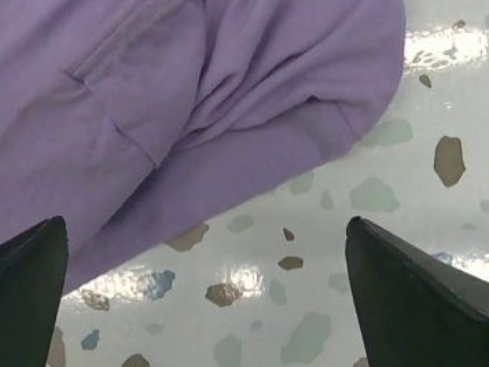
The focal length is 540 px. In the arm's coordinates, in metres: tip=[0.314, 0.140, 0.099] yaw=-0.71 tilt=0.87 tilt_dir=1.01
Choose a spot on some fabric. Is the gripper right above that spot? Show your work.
Fabric: at (118, 29)
Spot straight below the gripper: (242, 206)
Error right in the image ≈ -0.038 m
Error up in the image ≈ 0.066 m
Image right, in the arm's axes = (cos(yaw), sin(yaw)) = (cos(-0.71), sin(-0.71)) = (0.758, -0.652)
Image up, in the arm's axes = (-sin(yaw), cos(yaw)) = (0.652, 0.758)
Move = error right × image right + error up × image up = -0.038 × (0.758, -0.652) + 0.066 × (0.652, 0.758) = (0.014, 0.075) m
Target = tip + move = (0.314, 0.140) + (0.014, 0.075) = (0.328, 0.215) m
Distance to move = √(0.014² + 0.075²) = 0.076 m
Lined up (within 0.02 m)? 0.076 ≥ 0.02, so no
